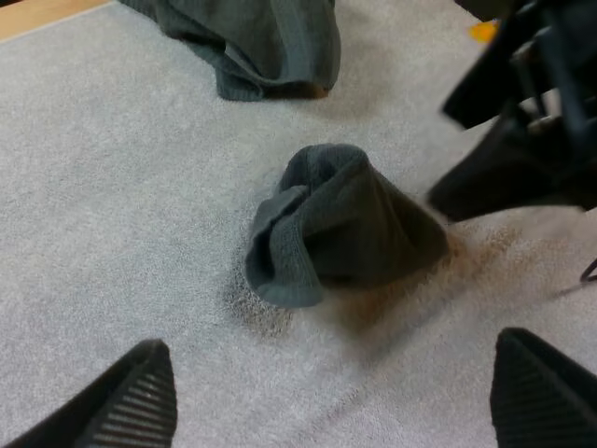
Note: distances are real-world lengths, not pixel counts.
how far between the point at <109, 172> and the point at <517, 237>

37.7 cm

How much farther from the camera is the point at <517, 237> than the point at <27, 368>?

12.0 cm

Let me know the depth of the point at <478, 308>.

48.2 cm

Tell me the distance between the point at <11, 114> and the point at <27, 368>.

25.5 cm

